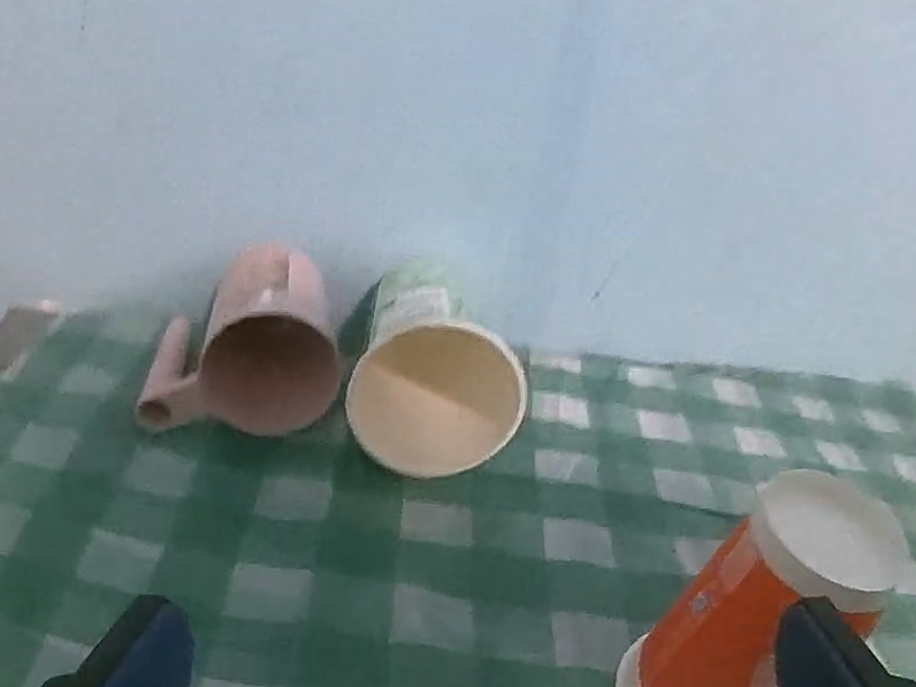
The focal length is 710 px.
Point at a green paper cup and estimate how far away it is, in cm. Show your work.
Position in the image: (436, 394)
Edge pixels: (353, 434), (484, 328)
Size in the image = √((484 − 353)² + (434 − 328)²) = 169 px
Physical size ≈ 8.3 cm
Distance from the camera = focal length × physical size ÷ size in the image = 710 × 8.3 ÷ 169 = 34.9 cm
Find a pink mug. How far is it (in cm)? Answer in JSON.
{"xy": [269, 368], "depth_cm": 37.8}
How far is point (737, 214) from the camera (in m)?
0.443
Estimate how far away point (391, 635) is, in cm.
27.4
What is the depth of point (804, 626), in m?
0.100
